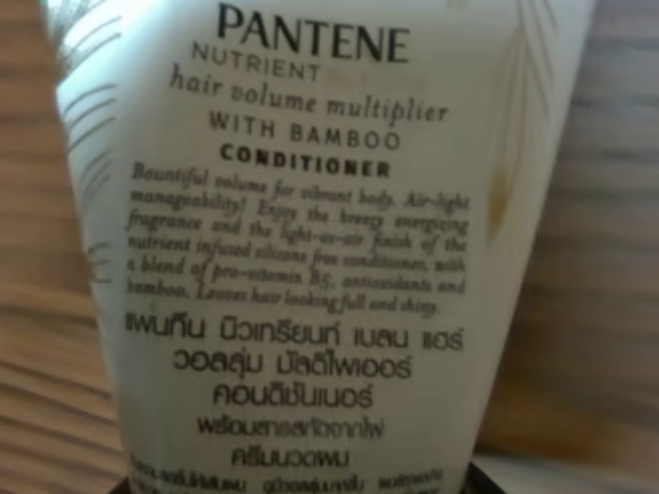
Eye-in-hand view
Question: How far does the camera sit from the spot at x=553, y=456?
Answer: Roughly 10.3 centimetres.

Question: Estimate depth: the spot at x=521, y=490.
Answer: Roughly 10.5 centimetres.

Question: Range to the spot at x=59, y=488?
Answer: Roughly 12.5 centimetres.

